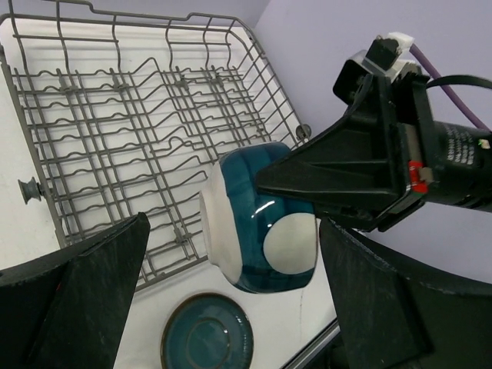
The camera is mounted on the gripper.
left or right from the fingertips to the dark teal plate located at column 207, row 332 ... Left.
fingertip-to-mug located at column 260, row 236 distance ... 1.4 inches.
fingertip advance needed to reach the dark teal plate located at column 207, row 332 ... 1.3 inches.
